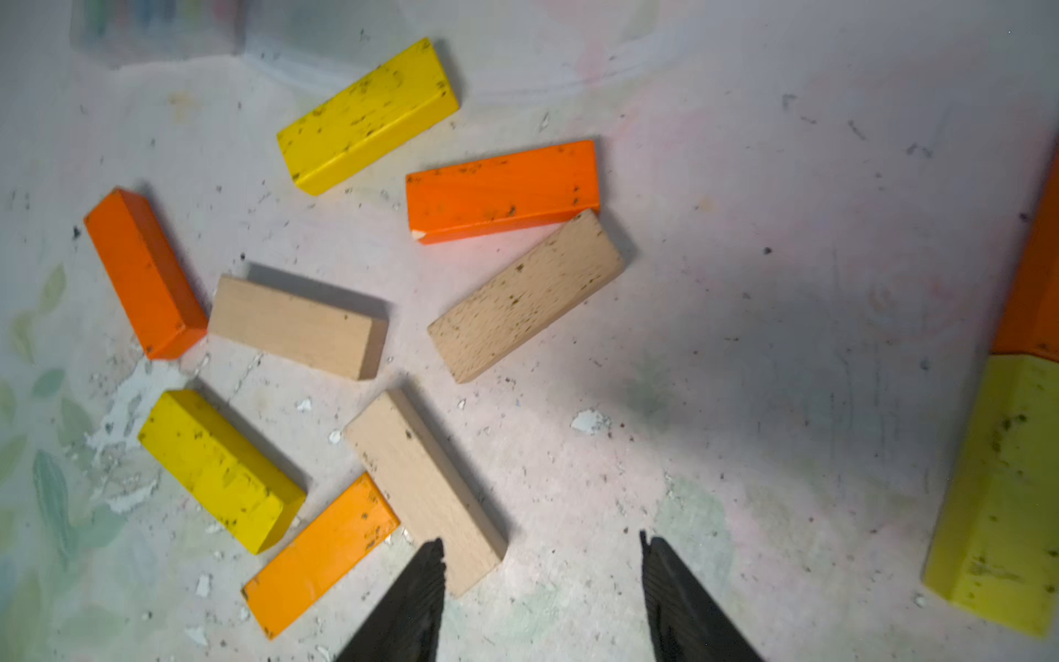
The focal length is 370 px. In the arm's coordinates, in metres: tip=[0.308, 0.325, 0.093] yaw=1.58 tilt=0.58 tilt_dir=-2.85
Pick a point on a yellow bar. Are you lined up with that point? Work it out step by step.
Yellow bar: at (968, 577)
Spot straight below the gripper: (566, 475)
Error right in the image: about 0.146 m
Error up in the image: about -0.022 m
Image right, in the arm's axes = (cos(yaw), sin(yaw)) = (cos(1.58), sin(1.58)) = (-0.009, 1.000)
Image up, in the arm's axes = (-sin(yaw), cos(yaw)) = (-1.000, -0.009)
Move = error right * image right + error up * image up = 0.146 * (-0.009, 1.000) + (-0.022) * (-1.000, -0.009) = (0.021, 0.146) m
New position = tip + move = (0.308, 0.325) + (0.021, 0.146) = (0.329, 0.471) m
Distance to move = sqrt(0.021^2 + 0.146^2) = 0.148 m
Lined up (within 0.02 m)? 0.148 >= 0.02, so no
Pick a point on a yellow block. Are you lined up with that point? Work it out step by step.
Yellow block: at (402, 97)
Spot straight below the gripper: (566, 475)
Error right in the image: about -0.079 m
Error up in the image: about 0.170 m
Image right, in the arm's axes = (cos(yaw), sin(yaw)) = (cos(1.58), sin(1.58)) = (-0.009, 1.000)
Image up, in the arm's axes = (-sin(yaw), cos(yaw)) = (-1.000, -0.009)
Move = error right * image right + error up * image up = -0.079 * (-0.009, 1.000) + 0.170 * (-1.000, -0.009) = (-0.169, -0.081) m
New position = tip + move = (0.308, 0.325) + (-0.169, -0.081) = (0.139, 0.244) m
Distance to move = sqrt((-0.169)^2 + (-0.081)^2) = 0.187 m
Lined up (within 0.02 m)? 0.187 >= 0.02, so no
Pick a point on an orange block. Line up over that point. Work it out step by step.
Orange block: at (141, 265)
Spot straight below the gripper: (566, 475)
Error right in the image: about -0.233 m
Error up in the image: about 0.098 m
Image right, in the arm's axes = (cos(yaw), sin(yaw)) = (cos(1.58), sin(1.58)) = (-0.009, 1.000)
Image up, in the arm's axes = (-sin(yaw), cos(yaw)) = (-1.000, -0.009)
Move = error right * image right + error up * image up = -0.233 * (-0.009, 1.000) + 0.098 * (-1.000, -0.009) = (-0.096, -0.234) m
New position = tip + move = (0.308, 0.325) + (-0.096, -0.234) = (0.212, 0.091) m
Distance to move = sqrt((-0.096)^2 + (-0.234)^2) = 0.253 m
Lined up before the move (within 0.02 m)? 0.253 >= 0.02, so no
